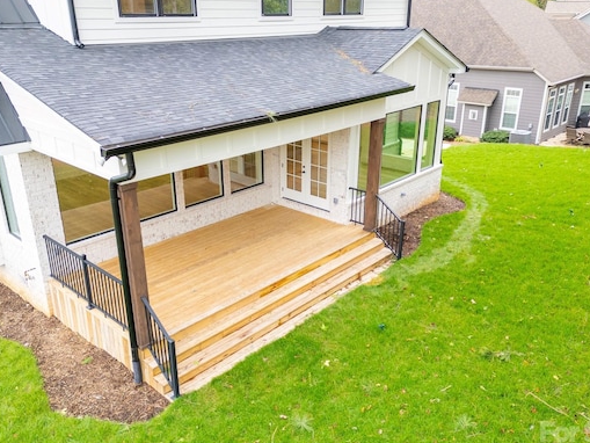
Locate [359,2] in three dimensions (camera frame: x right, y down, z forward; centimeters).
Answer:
(174, -587, 1319)

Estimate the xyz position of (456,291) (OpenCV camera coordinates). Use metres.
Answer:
(3.10, 1.35, 9.60)

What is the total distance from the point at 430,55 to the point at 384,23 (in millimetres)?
2817

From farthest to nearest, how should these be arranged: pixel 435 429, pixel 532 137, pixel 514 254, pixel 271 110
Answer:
pixel 532 137 > pixel 514 254 > pixel 271 110 > pixel 435 429

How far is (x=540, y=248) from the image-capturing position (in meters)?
11.2

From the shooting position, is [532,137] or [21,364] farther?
[532,137]

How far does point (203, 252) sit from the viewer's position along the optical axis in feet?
33.3

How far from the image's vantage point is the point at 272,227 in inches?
448

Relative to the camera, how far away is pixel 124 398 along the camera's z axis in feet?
23.3

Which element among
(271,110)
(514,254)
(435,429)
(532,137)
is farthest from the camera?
(532,137)

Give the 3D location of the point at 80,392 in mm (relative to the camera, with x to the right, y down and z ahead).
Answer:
(-3133, 2495, 7241)

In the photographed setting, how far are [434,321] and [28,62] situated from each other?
773 centimetres

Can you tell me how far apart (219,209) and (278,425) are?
599 centimetres

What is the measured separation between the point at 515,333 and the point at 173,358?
5.57 metres

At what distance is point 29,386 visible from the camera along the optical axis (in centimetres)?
727

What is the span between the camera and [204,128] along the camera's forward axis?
6666 mm

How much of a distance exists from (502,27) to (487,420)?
2489 cm

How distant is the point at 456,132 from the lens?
26.7 metres

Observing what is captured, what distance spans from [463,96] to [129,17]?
21.3 m

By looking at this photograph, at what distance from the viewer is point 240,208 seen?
1208 cm

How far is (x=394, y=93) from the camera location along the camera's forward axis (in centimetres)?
1004

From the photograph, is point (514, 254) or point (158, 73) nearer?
point (158, 73)
